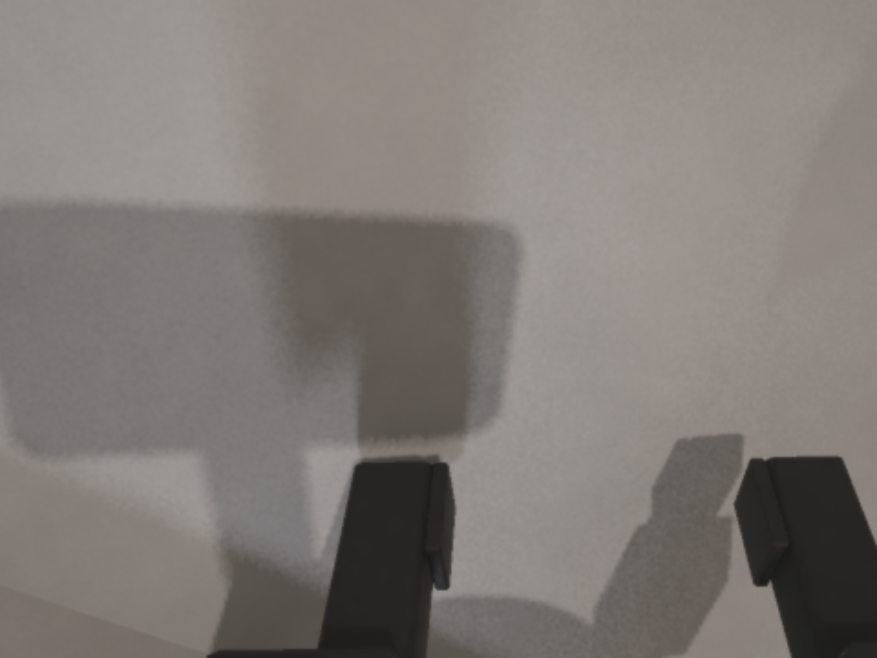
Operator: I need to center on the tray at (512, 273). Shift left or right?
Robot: That's left.
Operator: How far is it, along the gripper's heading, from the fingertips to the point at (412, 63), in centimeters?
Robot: Approx. 2 cm.
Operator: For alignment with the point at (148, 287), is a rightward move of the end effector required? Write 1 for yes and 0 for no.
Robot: 0
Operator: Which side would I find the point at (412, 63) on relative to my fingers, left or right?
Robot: Left.
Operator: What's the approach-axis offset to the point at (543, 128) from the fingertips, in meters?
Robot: 0.02 m along the approach axis.
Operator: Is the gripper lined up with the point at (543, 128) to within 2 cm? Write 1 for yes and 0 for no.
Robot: 0
